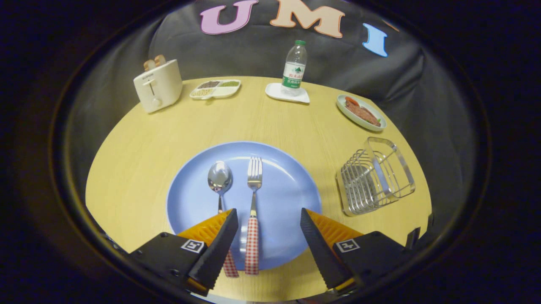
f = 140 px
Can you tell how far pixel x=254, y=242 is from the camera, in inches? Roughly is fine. Depth: 5 inches.
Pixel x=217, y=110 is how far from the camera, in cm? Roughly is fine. 33 centimetres from the camera.
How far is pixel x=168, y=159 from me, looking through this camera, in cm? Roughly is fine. Looks like 22 centimetres.
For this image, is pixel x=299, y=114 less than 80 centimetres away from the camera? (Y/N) Y
